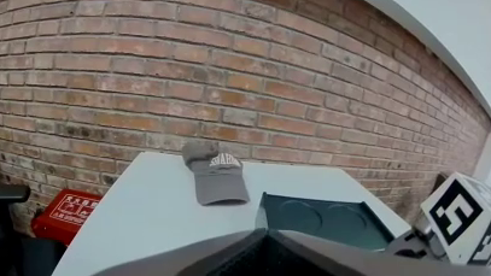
**Judging by the image, how wide do you think the cap at (217, 170) is? Answer in cm.**
12.3

